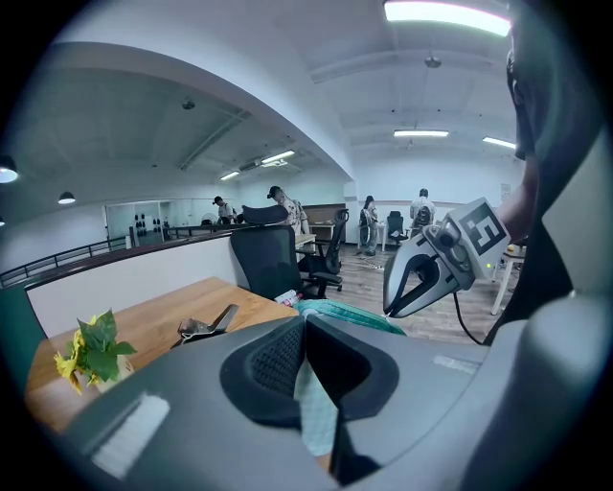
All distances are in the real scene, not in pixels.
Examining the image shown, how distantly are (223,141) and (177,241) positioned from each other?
13.797 ft

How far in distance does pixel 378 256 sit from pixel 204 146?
573.5 cm

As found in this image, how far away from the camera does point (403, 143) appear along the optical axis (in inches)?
123.86

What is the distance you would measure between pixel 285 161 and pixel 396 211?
12.394 ft

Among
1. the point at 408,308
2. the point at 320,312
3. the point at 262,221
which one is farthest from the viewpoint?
the point at 262,221

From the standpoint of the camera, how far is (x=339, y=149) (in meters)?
2.812

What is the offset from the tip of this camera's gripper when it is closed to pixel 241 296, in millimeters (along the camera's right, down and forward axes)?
(-280, 169, 451)

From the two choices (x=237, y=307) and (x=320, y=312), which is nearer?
(x=320, y=312)

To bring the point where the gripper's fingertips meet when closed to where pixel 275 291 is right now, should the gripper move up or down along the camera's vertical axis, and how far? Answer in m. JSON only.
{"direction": "down", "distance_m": 0.285}

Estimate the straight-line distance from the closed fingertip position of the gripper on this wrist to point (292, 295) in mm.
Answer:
1006

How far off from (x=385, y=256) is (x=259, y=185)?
510.9 cm

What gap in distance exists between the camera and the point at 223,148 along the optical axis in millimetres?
3553

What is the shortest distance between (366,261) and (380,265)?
371 mm

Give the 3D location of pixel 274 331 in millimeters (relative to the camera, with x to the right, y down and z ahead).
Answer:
(-19, 53, 79)

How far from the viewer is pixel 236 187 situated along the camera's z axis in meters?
5.487

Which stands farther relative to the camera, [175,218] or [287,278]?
[175,218]

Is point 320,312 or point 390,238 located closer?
point 320,312

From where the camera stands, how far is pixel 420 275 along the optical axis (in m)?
0.188

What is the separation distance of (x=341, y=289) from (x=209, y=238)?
5.951 ft

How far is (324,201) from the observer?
15.331 feet

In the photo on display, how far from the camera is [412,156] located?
3.238 metres

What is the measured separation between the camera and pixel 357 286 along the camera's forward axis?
2106 millimetres

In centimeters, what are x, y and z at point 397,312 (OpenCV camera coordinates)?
(11.5, 8.5, 15.4)

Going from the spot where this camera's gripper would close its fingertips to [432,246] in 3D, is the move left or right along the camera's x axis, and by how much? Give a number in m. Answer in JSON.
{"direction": "right", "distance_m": 0.163}

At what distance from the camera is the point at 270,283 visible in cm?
98.3

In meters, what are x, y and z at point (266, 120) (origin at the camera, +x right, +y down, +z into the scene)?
(-0.441, -1.393, 1.292)

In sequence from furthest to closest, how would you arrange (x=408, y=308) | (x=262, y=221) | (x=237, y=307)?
(x=262, y=221) > (x=237, y=307) > (x=408, y=308)
